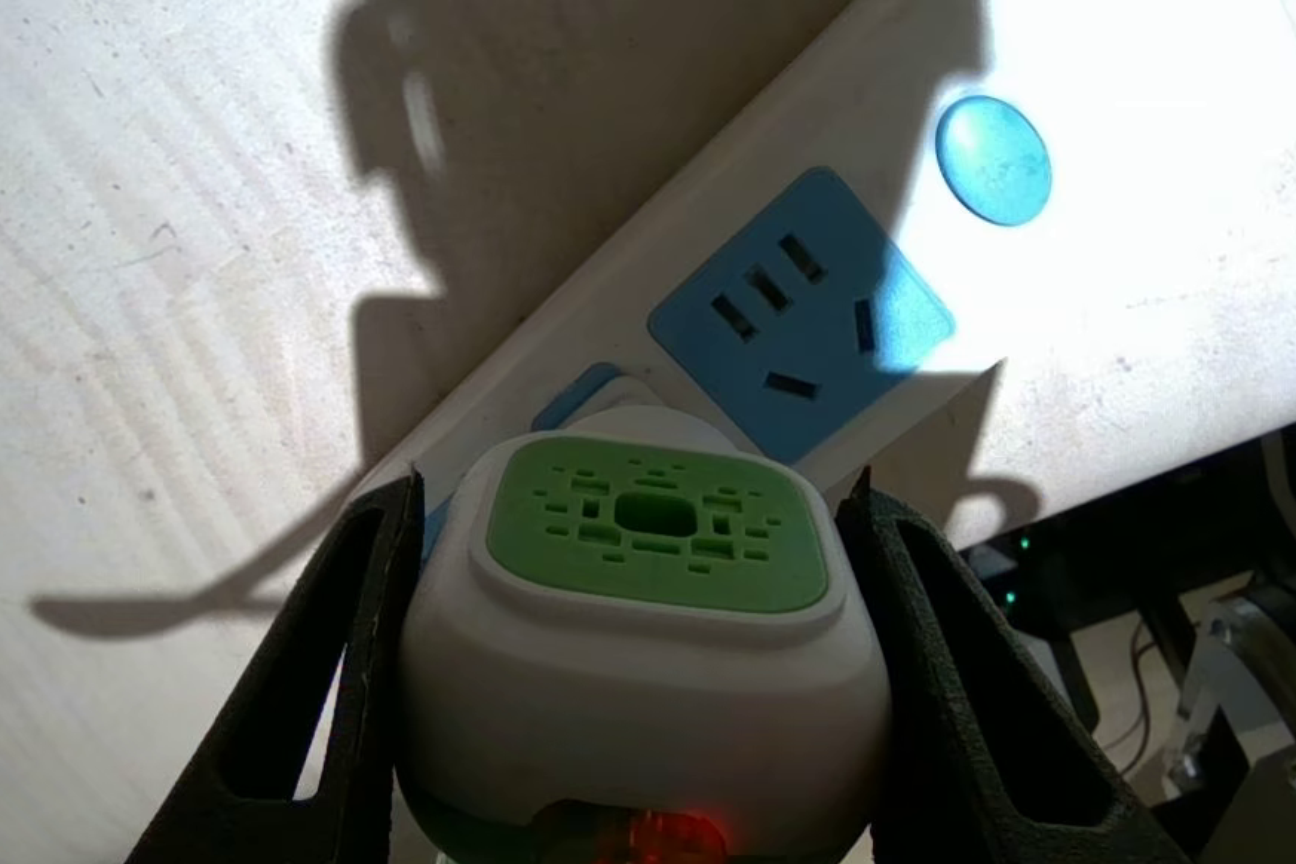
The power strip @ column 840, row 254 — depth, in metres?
Looks like 0.137 metres.
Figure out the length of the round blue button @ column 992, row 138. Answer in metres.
I make the round blue button @ column 992, row 138 about 0.019 metres.
